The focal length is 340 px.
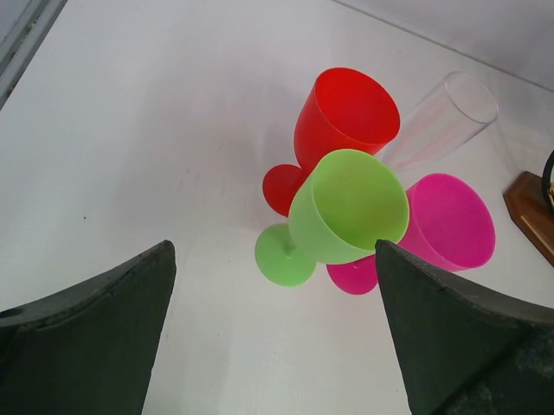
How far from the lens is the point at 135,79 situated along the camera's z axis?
42.4 cm

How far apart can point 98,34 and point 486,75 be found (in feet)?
2.351

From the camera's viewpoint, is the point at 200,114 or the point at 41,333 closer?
the point at 41,333

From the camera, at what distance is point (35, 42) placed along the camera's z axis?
40.7 centimetres

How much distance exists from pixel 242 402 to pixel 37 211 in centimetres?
27.6

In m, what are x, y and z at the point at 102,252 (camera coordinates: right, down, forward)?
(-0.177, 0.045, 0.335)

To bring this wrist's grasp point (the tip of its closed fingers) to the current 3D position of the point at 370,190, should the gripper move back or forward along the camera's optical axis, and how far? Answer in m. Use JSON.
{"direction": "forward", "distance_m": 0.134}

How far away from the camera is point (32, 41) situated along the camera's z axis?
40.7cm

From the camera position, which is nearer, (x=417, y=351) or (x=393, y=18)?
(x=417, y=351)

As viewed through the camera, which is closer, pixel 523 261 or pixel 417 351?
pixel 417 351

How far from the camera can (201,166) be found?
405 mm

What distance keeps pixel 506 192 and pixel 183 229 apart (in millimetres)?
525

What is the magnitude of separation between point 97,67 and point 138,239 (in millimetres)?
231

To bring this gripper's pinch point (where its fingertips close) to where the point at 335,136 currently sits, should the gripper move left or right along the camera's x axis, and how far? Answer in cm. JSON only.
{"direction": "right", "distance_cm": 4.7}

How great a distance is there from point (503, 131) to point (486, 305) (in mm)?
690

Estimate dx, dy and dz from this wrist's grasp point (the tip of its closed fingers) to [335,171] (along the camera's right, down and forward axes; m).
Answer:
(0.048, -0.049, 0.128)

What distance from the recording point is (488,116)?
0.274 metres

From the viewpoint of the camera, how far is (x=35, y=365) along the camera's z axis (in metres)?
0.064

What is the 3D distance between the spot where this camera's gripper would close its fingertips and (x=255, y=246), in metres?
0.241

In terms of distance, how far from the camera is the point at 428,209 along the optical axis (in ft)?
1.018

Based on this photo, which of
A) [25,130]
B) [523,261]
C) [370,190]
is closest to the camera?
[370,190]

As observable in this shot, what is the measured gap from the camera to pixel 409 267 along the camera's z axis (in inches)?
4.39

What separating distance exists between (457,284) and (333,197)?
0.694 ft

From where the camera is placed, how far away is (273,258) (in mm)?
387

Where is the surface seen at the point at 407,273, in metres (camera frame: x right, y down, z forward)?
(0.043, 0.022, 0.113)

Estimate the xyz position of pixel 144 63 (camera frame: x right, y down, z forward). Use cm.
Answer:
(-17.6, -19.0, 43.7)

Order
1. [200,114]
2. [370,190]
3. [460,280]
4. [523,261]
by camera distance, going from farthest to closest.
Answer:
1. [523,261]
2. [200,114]
3. [370,190]
4. [460,280]
